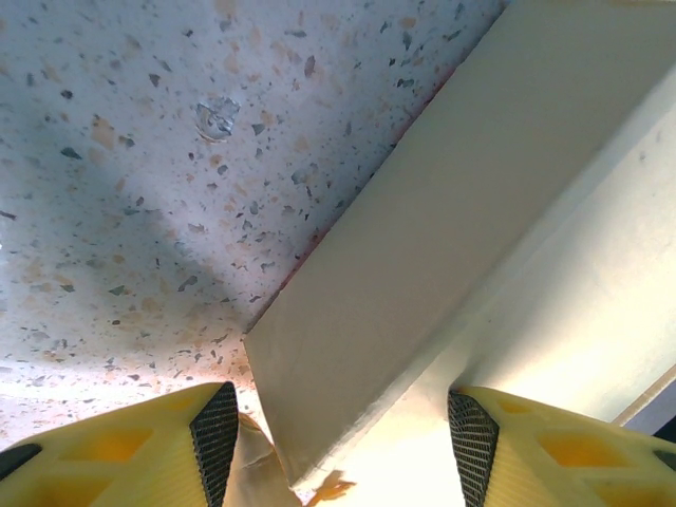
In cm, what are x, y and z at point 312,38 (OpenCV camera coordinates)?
(-0.5, -3.9, 7.4)

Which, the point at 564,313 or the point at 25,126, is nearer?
the point at 25,126

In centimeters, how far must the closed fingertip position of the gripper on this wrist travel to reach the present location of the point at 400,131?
6.3

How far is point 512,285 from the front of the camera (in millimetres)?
68

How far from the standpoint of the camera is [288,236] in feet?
0.314

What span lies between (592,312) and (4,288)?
11.9 centimetres

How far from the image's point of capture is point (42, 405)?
92mm

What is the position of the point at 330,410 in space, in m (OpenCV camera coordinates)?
(-0.001, 0.029, 0.077)

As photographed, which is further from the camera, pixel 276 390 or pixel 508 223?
pixel 276 390

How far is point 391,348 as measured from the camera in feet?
0.237

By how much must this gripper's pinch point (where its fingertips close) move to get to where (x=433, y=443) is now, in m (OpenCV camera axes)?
(0.022, 0.012, 0.006)

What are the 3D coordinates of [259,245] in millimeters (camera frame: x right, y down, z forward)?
(-18, -2, 93)

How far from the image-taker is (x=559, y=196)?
0.204 feet

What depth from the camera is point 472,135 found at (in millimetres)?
80

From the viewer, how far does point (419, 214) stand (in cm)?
8.2

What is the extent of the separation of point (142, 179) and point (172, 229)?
0.012 metres

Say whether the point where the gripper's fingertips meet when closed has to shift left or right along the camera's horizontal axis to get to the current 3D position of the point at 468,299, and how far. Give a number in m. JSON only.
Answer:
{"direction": "right", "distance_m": 0.020}

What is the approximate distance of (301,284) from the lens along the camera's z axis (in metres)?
0.099

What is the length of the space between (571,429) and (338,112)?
0.072m

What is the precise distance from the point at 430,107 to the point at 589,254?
44 mm

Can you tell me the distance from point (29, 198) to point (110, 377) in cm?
4.7

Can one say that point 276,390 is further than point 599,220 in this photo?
Yes

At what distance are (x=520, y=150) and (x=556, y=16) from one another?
2.8 cm

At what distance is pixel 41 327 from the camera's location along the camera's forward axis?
8.2 centimetres
